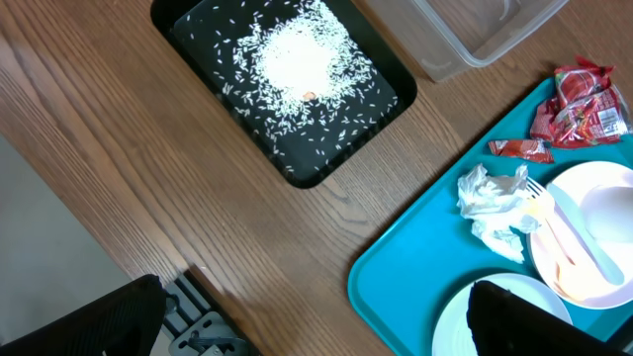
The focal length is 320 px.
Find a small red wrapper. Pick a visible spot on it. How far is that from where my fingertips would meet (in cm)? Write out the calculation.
Where the fingertips would meet: at (314, 292), depth ≈ 9.5 cm
Small red wrapper: at (528, 149), depth ≈ 39.2 cm
Forward = object depth − fingertip depth = 39.2 − 9.5 = 29.7 cm
Right of the fingertips ≈ 26.0 cm
Down from the fingertips ≈ -7.0 cm
Total distance = √(forward² + right² + down²) = √(29.7² + 26.0² + (-7.0)²) = 40.1 cm
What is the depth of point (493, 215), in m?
0.36
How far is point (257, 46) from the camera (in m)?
0.39
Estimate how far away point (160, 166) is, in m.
0.38
